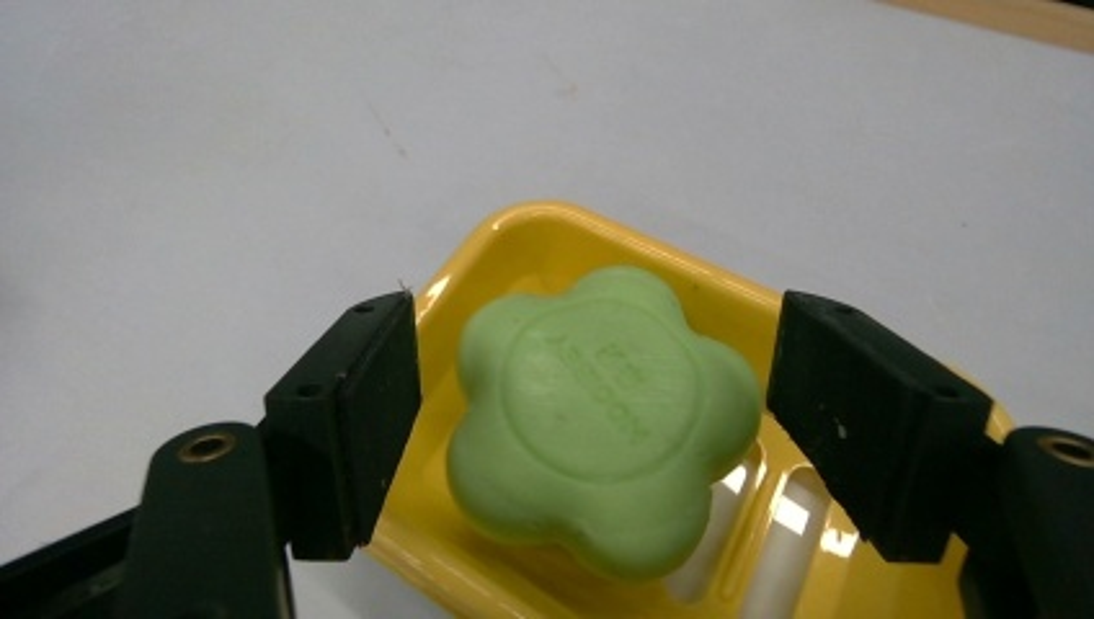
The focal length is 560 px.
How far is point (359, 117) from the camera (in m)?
0.220
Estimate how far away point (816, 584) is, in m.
0.122
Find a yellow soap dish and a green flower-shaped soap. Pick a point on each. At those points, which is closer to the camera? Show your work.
Yellow soap dish: pixel (548, 238), depth: about 14.8 cm
Green flower-shaped soap: pixel (599, 416), depth: about 10.4 cm
Compare the depths: 10.4 < 14.8
Closer to the camera: green flower-shaped soap
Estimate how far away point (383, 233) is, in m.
0.189
